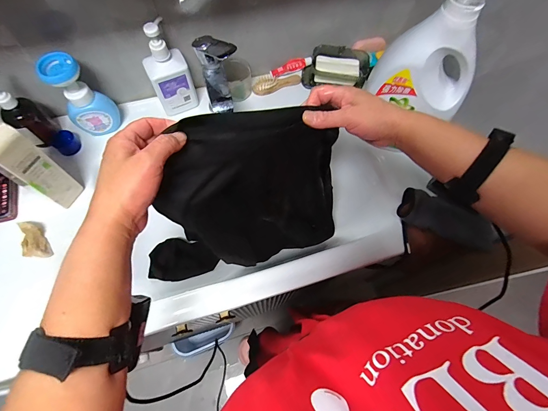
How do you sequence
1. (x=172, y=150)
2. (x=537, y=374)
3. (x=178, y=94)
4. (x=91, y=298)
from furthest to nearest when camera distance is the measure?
(x=178, y=94) → (x=172, y=150) → (x=91, y=298) → (x=537, y=374)

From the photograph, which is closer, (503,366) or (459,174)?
(503,366)

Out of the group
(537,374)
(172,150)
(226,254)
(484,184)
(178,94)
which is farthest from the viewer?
(178,94)

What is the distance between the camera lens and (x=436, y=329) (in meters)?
0.219

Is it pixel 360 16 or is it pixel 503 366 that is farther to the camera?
pixel 360 16

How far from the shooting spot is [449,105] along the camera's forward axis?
0.529 metres

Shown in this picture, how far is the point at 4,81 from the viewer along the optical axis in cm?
56.7

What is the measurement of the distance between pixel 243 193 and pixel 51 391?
26.5 cm

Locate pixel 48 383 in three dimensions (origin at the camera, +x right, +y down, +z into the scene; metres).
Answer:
(-0.161, 0.127, 0.215)

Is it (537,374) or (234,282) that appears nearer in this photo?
(537,374)

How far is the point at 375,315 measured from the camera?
257mm

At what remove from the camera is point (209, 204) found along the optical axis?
14.43 inches

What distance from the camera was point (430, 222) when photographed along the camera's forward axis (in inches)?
22.73

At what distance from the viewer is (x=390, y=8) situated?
0.694 metres

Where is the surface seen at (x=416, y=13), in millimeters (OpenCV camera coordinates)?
(331, -447, 681)

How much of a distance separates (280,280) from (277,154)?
0.296 m

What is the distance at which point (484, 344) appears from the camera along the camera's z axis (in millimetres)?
199

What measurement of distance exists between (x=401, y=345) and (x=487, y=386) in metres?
0.054

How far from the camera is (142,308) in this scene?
1.048 ft

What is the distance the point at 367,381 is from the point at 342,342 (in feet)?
0.135

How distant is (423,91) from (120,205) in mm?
505

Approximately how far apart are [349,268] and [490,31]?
544 millimetres

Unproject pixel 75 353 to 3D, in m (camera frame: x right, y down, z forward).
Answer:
(-0.143, 0.107, 0.216)
